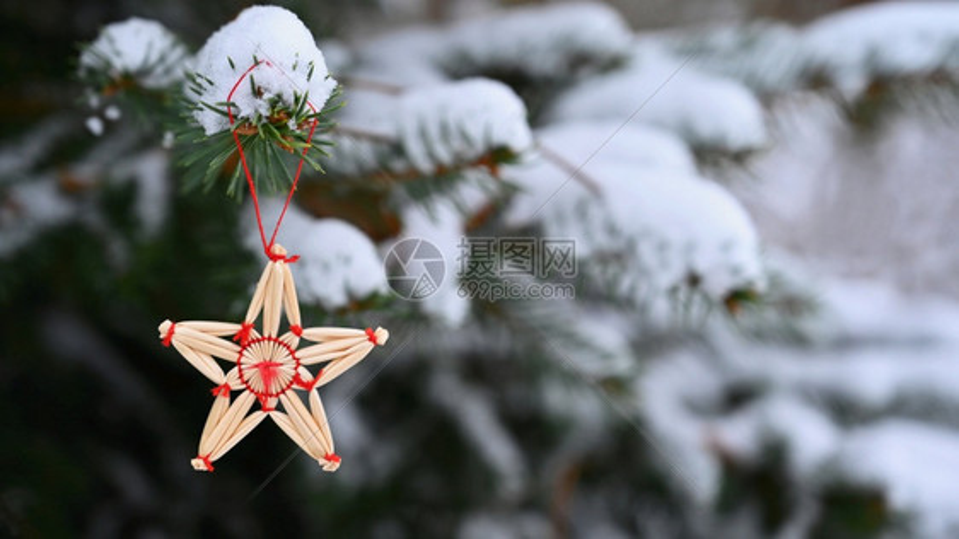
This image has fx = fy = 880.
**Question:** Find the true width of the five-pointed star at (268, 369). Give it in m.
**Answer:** 0.062

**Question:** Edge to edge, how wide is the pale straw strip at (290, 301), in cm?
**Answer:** 0.4

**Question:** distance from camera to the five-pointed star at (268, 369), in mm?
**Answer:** 245

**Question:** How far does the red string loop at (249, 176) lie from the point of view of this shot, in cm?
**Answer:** 22.5

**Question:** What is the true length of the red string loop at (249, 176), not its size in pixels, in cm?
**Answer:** 5.4

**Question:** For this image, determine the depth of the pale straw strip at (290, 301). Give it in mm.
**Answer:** 243

